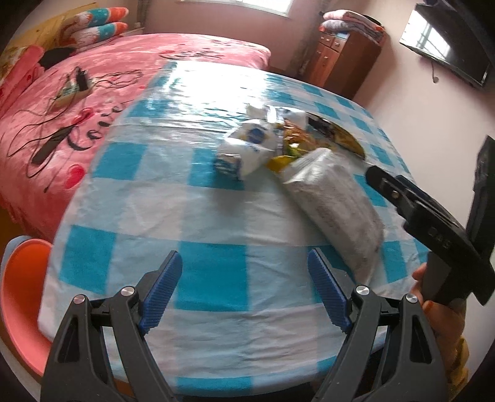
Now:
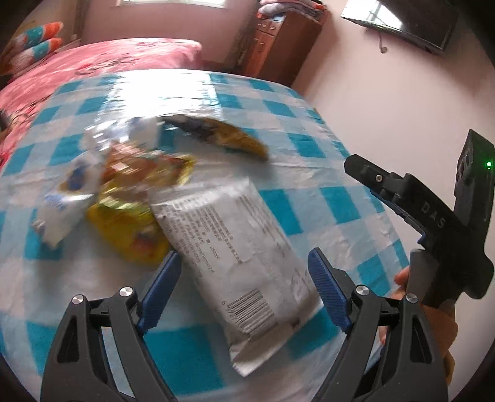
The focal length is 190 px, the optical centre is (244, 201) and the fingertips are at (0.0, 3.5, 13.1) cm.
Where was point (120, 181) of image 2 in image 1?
[304, 146]
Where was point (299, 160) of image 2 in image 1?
[380, 164]
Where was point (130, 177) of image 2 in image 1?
[310, 146]
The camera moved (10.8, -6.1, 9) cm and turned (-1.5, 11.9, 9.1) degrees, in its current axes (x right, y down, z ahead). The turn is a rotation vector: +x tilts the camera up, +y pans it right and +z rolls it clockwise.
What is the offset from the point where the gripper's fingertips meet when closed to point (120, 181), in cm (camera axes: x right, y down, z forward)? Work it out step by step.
Match in image 1: (304, 146)
Lens distortion: too large to triangulate
Depth: about 12.1 cm
Right of the camera: about -9.4 cm
Down from the camera: about -1.5 cm
From the fingertips = (right, down, depth) - fingertips = (-9.4, -1.5, 12.1) - (0.0, 3.5, 13.1) = (-9.4, -5.0, -1.0) cm
Between the fingers? no
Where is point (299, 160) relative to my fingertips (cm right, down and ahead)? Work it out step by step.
Match in image 1: (380, 164)
Lens distortion: too large to triangulate
Depth: about 25.5 cm
Right of the camera: about 7.8 cm
Down from the camera: about -5.8 cm
From the fingertips = (right, down, depth) - fingertips = (7.8, -5.8, 25.5) - (0.0, 3.5, 13.1) = (7.8, -9.3, 12.4) cm
Between the fingers? no
